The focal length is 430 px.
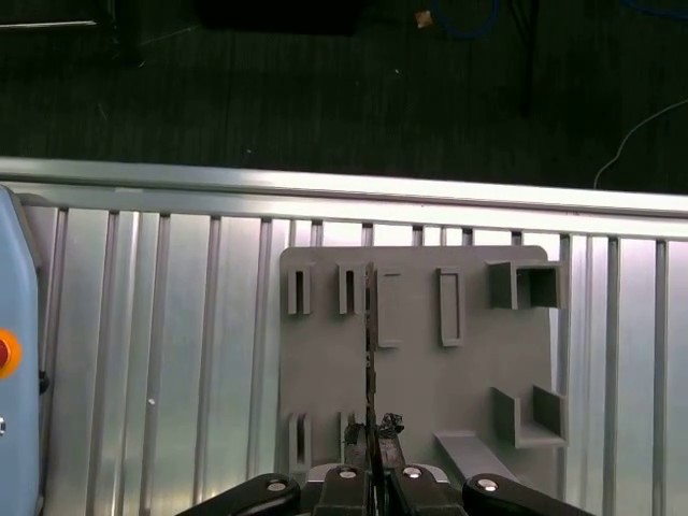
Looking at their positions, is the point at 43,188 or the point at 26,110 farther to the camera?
the point at 26,110

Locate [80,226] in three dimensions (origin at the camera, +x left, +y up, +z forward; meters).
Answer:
(0.204, 0.029, 0.328)

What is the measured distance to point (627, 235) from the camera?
13.45 inches

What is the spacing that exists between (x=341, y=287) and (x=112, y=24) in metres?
1.099

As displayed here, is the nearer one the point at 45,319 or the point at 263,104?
the point at 45,319

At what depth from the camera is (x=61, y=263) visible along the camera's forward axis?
1.074ft

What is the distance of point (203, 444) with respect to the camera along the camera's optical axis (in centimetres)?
32.3

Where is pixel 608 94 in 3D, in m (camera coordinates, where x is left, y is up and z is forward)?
(-0.767, 0.489, 1.212)

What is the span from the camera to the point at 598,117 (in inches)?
47.43

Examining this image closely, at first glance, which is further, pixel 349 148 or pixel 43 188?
pixel 349 148

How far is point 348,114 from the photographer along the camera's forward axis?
3.827 ft

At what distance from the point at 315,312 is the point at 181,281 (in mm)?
107

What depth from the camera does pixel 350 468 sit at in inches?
4.58

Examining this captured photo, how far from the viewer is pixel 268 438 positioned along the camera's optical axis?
0.325 meters

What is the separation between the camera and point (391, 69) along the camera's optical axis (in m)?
1.181

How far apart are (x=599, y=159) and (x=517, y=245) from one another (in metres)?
1.081

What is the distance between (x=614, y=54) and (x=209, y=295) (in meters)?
1.412
